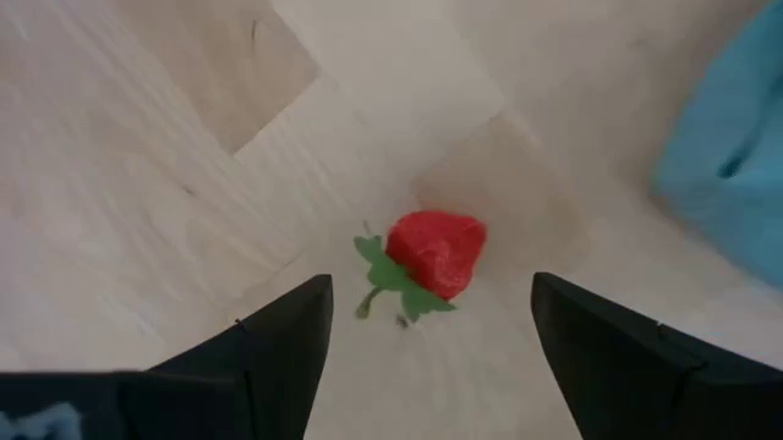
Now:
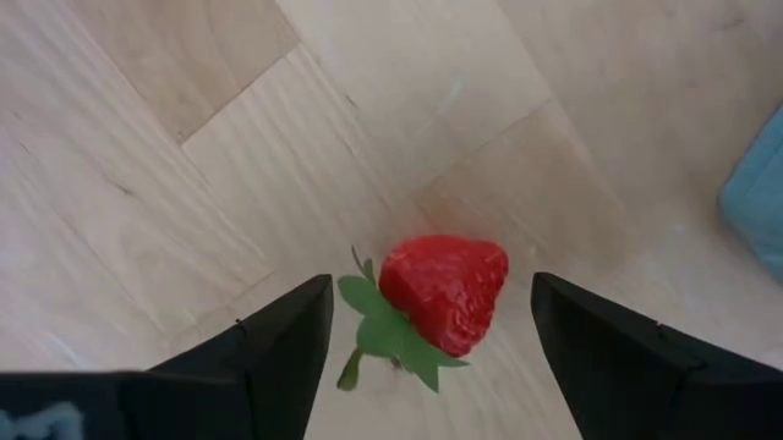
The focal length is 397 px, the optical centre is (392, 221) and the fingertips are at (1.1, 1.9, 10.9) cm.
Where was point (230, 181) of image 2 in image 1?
[270, 181]
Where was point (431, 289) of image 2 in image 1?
[424, 249]
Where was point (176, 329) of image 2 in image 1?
[226, 302]
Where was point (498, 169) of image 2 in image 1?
[471, 162]
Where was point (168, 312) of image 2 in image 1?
[220, 288]
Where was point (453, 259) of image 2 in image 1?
[440, 228]
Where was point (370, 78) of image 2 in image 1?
[372, 99]
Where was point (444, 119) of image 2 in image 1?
[428, 127]
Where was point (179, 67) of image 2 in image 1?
[232, 98]
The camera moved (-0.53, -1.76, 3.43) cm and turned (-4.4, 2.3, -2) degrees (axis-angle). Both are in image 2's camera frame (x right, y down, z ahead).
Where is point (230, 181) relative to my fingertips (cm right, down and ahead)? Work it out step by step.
Same point in image 1: (270, 181)
Lens distortion: small
Without the rotation = (270, 181) rotated by (4.4, -2.3, 2) degrees = (253, 145)
Parallax in y = 145 - 181 = -36 px
Pixels from centre = 145 - 221 = -76 px
Depth = (focal length × move down - pixels from centre × move ahead) / parallax = (397 × (-1.76) - (-76) × 3.43) / (-36) = (-698.72 - (-260.68)) / (-36) = -438.04 / (-36) = 12.2 cm
Right of the camera = (x - centre x) × depth / focal length = (230 - 392) × 12.2 / 397 = -5.0 cm
Down from the camera = (y - centre y) × depth / focal length = (181 - 221) × 12.2 / 397 = -1.2 cm
From the fingertips = (right, down, depth) - fingertips = (-5.0, -1.2, 12.2) - (1.1, 1.9, 10.9) = (-6.1, -3.1, 1.3) cm
Between the fingers? no
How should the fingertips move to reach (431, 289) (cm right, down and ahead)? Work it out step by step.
Same point in image 1: (424, 249)
Lens distortion: small
Without the rotation = (424, 249) rotated by (4.4, -2.3, 2) degrees = (407, 219)
Parallax in y = 219 - 289 = -70 px
Pixels from centre = 219 - 221 = -2 px
Depth = (focal length × move down - pixels from centre × move ahead) / parallax = (397 × (-1.76) - (-2) × 3.43) / (-70) = (-698.72 - (-6.86)) / (-70) = -691.86 / (-70) = 9.9 cm
Right of the camera = (x - centre x) × depth / focal length = (431 - 392) × 9.9 / 397 = 1.0 cm
Down from the camera = (y - centre y) × depth / focal length = (289 - 221) × 9.9 / 397 = 1.7 cm
From the fingertips = (right, down, depth) - fingertips = (1.0, 1.7, 9.9) - (1.1, 1.9, 10.9) = (-0.1, -0.2, -1.0) cm
Between the fingers? yes
